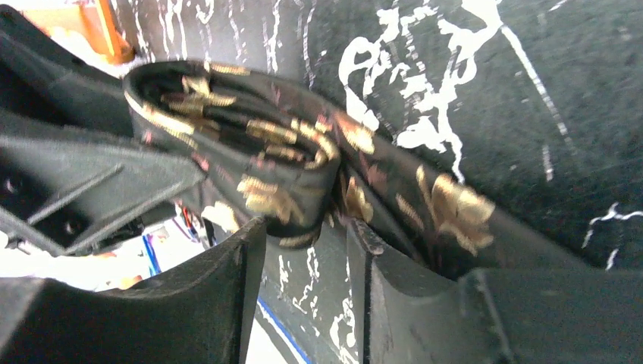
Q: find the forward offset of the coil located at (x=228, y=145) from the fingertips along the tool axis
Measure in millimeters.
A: 17 millimeters.
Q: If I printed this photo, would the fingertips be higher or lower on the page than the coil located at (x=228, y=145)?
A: Lower.
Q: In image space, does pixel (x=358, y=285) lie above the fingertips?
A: No.
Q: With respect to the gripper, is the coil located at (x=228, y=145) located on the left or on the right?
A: Left.
